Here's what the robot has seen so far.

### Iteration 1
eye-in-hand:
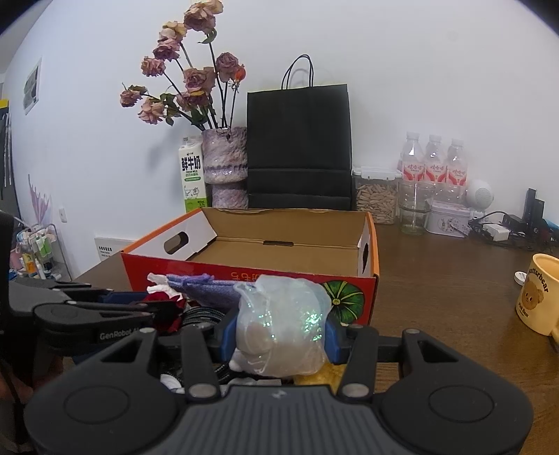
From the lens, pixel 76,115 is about 88 centimetres away.
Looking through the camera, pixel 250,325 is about 12 centimetres away.

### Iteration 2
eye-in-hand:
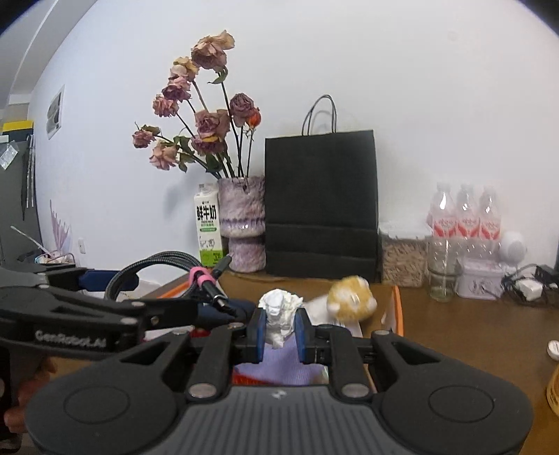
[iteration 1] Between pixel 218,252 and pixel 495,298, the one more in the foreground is pixel 495,298.

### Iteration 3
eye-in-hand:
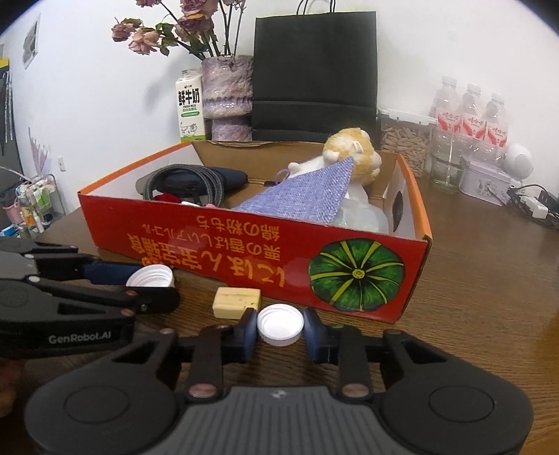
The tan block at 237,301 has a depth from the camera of 18 centimetres.
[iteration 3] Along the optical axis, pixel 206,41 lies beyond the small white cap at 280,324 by 27 centimetres.

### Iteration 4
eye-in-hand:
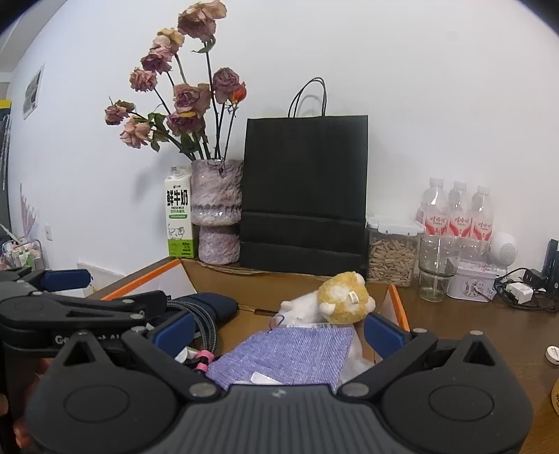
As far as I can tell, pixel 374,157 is 53 centimetres from the camera.
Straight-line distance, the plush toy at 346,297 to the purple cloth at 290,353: 8 centimetres.
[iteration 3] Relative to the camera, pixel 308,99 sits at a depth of 45 centimetres.
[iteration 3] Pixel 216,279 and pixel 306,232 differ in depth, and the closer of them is pixel 306,232.
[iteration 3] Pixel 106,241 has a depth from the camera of 24 centimetres.
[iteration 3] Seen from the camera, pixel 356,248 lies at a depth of 14 centimetres.
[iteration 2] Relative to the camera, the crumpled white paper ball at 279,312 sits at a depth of 14 centimetres.
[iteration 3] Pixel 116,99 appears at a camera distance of 72 centimetres.
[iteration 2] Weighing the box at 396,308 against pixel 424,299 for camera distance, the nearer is the box at 396,308.
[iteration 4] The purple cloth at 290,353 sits 23 centimetres from the camera.
